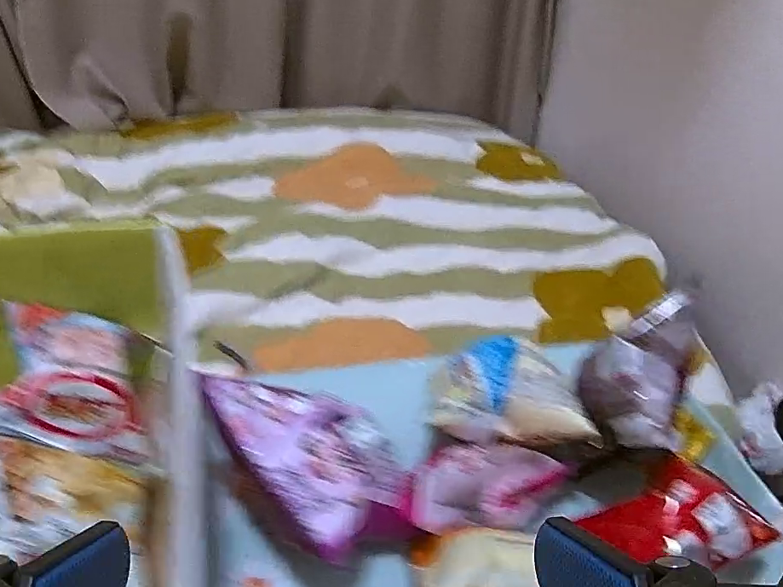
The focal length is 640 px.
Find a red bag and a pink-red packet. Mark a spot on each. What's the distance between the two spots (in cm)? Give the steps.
Red bag: pixel (690, 514), depth ≈ 32.5 cm
Pink-red packet: pixel (325, 475), depth ≈ 33.2 cm
Difference across the image ≈ 21.5 cm
Depth difference = 33.2 - 32.5 = 0.7 cm
Distance = √(difference across the image² + depth difference²) = √(21.5² + 0.7²) = 21.5 cm
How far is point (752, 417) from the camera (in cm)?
87.7
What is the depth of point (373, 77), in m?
1.433
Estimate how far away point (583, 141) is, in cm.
134.9
